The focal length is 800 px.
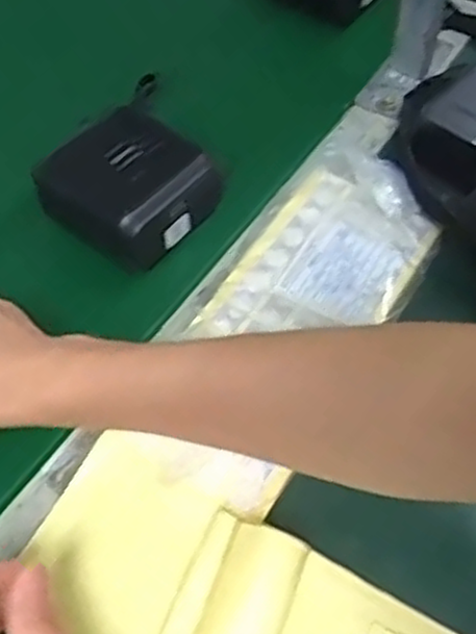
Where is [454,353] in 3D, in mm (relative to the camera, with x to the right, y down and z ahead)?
(89, 15, 325)

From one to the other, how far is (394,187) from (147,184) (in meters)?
0.16

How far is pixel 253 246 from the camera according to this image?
0.51 m

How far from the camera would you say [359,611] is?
40.3cm

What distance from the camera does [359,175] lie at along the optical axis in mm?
529

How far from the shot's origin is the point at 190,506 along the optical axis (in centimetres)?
43.5

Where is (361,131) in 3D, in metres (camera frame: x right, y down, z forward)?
(0.092, -0.138, 0.578)

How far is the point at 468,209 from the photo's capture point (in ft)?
1.62

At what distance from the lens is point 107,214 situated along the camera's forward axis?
505 millimetres

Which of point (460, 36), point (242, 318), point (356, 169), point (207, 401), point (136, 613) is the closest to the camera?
point (207, 401)

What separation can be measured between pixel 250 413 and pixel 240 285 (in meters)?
0.15

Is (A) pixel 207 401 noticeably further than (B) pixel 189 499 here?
No

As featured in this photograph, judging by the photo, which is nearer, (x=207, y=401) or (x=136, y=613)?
(x=207, y=401)

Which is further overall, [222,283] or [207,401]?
[222,283]

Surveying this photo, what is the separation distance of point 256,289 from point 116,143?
13.1 cm

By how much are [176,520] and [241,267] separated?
15.4 cm

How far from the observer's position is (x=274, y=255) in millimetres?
501

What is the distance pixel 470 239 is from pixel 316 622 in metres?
0.24

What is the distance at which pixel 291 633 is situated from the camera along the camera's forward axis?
39.8 centimetres

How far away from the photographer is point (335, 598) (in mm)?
406

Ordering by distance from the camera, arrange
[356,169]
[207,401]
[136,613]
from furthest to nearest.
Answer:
[356,169] > [136,613] > [207,401]

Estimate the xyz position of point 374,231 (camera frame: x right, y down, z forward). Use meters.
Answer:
(0.088, -0.055, 0.506)

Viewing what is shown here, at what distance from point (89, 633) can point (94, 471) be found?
77 millimetres
